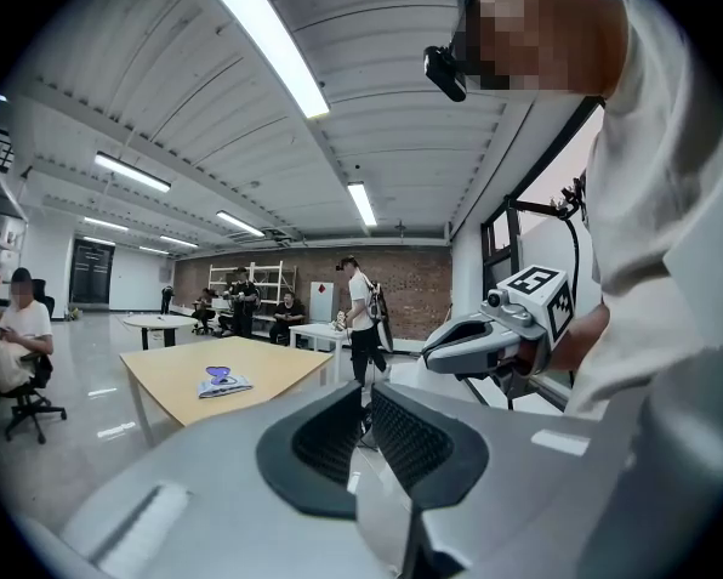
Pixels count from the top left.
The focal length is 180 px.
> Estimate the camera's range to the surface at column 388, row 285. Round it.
The surface at column 388, row 285 sits about 433cm away.
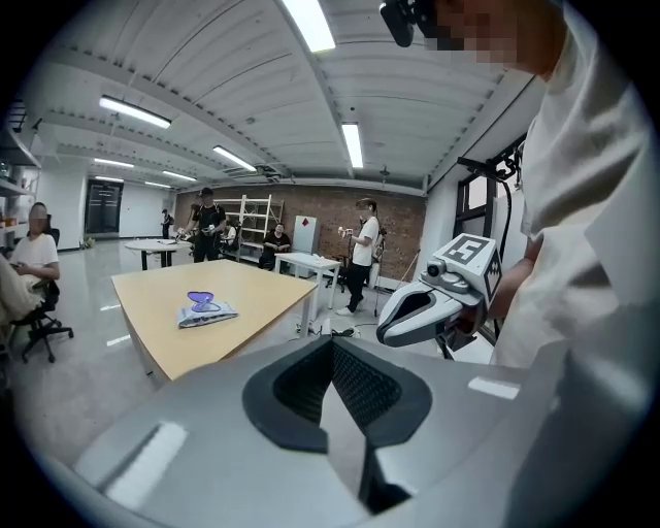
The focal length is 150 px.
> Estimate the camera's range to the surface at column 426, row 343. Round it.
The surface at column 426, row 343 sits about 182cm away.
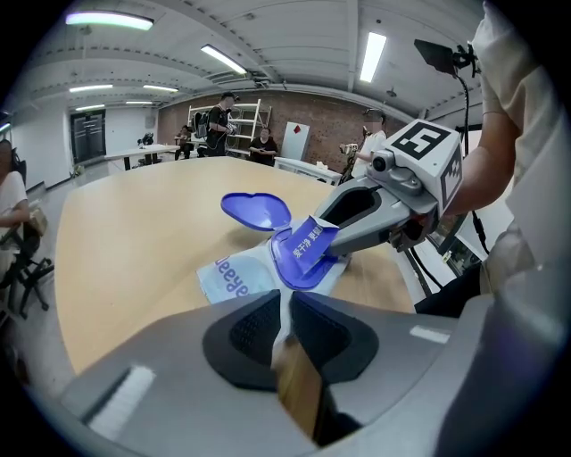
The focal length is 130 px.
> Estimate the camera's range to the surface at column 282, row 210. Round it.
The surface at column 282, row 210 sits about 21cm away.
